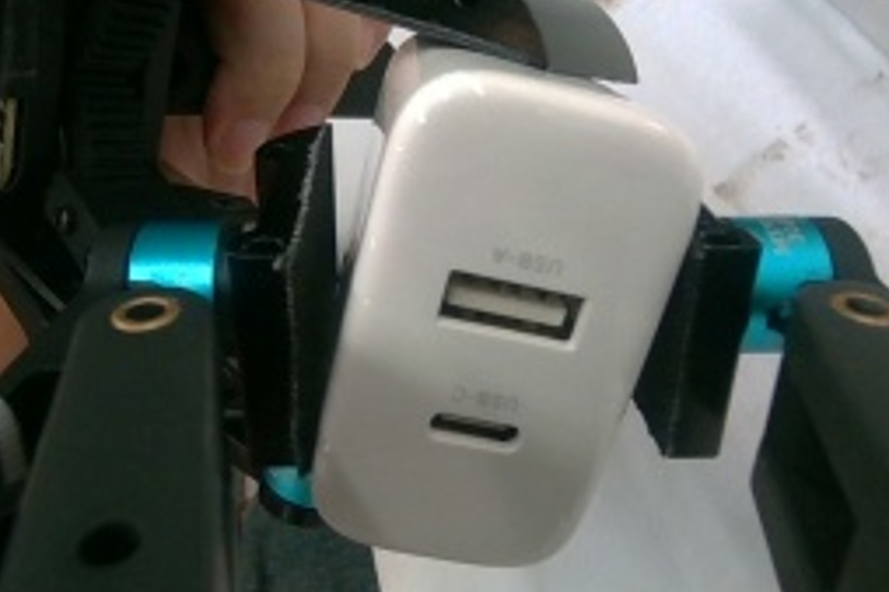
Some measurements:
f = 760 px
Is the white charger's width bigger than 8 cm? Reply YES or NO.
NO
